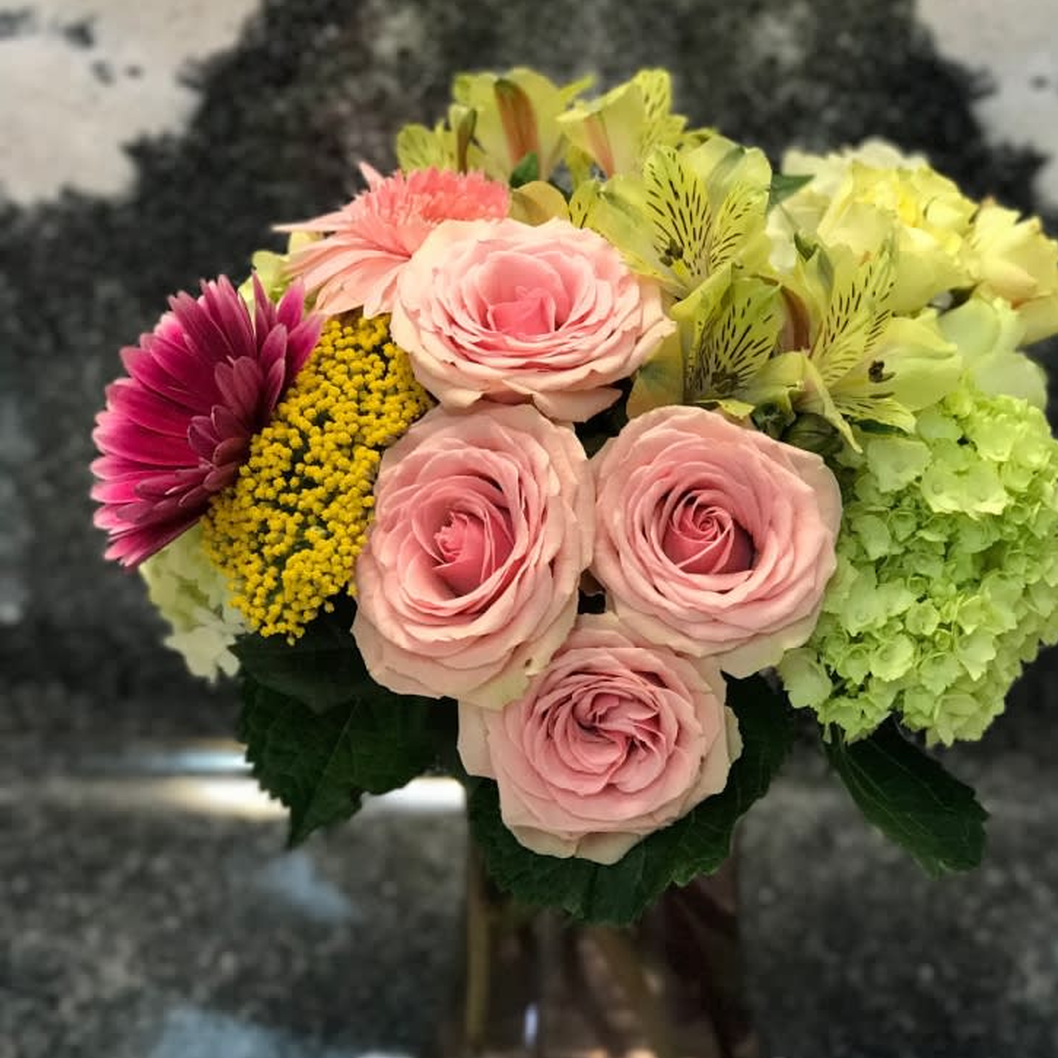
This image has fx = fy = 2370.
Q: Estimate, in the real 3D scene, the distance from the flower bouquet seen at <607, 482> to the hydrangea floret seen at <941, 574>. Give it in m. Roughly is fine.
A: about 0.09 meters
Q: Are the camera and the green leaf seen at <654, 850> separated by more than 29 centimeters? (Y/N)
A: Y
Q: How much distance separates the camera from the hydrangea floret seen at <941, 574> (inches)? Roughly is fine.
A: about 24 inches
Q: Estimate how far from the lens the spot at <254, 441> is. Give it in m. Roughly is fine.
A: about 0.60 meters
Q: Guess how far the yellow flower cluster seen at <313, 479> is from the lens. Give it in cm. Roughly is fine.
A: about 60 centimeters
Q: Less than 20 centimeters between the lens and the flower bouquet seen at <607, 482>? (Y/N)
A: N
